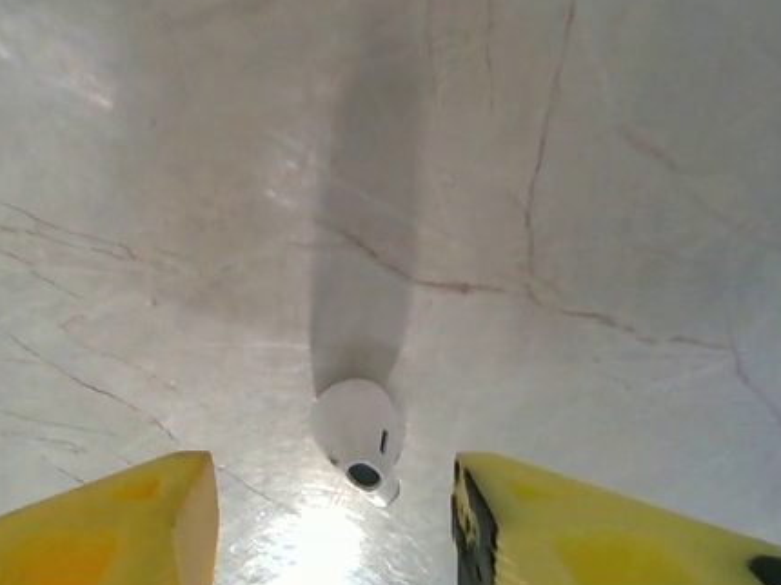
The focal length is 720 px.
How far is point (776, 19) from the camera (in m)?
0.079
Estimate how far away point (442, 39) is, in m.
0.081
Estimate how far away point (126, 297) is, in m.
0.105
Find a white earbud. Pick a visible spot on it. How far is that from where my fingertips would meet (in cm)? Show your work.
Where the fingertips would meet: pixel (333, 489), depth ≈ 9.3 cm
White earbud: pixel (358, 431), depth ≈ 10.7 cm
Forward = object depth - fingertip depth = 10.7 - 9.3 = 1.4 cm
Right of the fingertips ≈ 0.4 cm
Down from the fingertips ≈ -0.3 cm
Distance = √(forward² + right² + down²) = √(1.4² + 0.4² + (-0.3)²) = 1.5 cm
